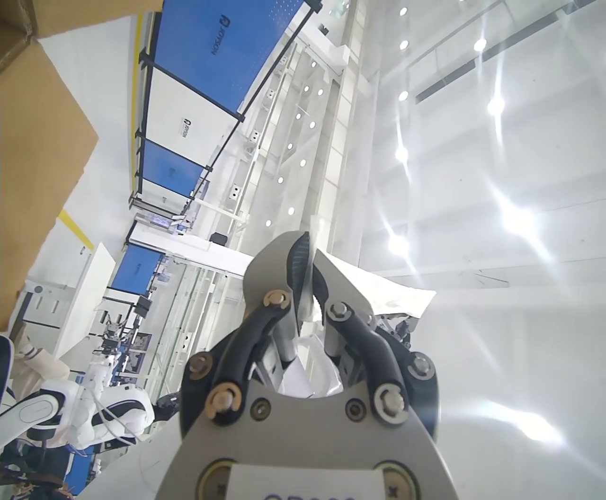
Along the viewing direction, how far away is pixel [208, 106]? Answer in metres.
2.55

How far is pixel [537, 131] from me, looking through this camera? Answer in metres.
4.46

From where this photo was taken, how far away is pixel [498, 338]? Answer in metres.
4.63

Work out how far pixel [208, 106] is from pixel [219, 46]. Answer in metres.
0.74

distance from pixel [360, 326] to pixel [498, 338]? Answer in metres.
6.34

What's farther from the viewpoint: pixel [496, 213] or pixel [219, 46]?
pixel [496, 213]

